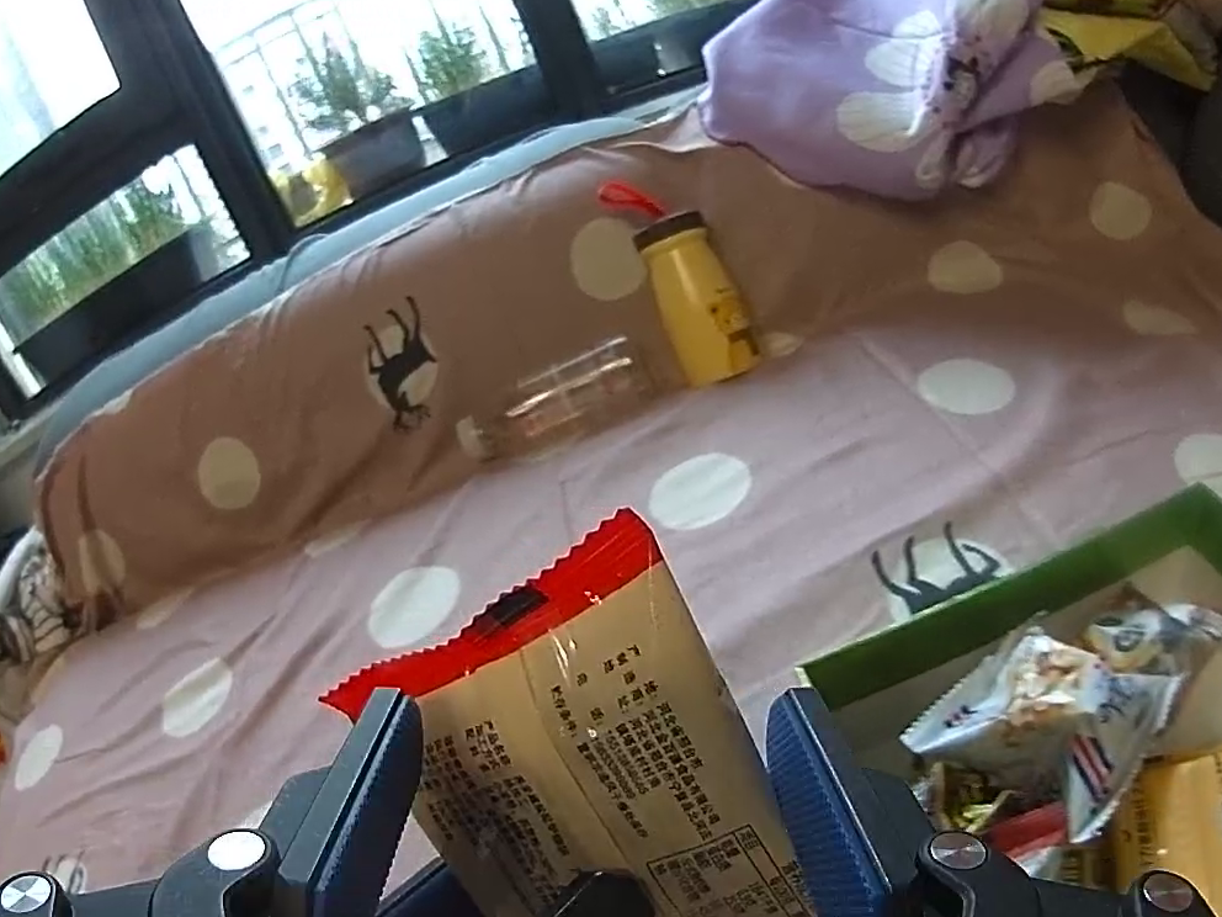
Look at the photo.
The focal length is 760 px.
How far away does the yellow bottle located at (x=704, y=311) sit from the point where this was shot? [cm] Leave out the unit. 58.3
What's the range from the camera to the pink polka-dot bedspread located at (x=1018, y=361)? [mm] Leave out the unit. 475
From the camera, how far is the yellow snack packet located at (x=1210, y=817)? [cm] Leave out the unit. 16.5
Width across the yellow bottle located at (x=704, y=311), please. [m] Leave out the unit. 0.064
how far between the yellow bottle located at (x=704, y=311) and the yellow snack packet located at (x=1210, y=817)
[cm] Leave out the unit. 50.0
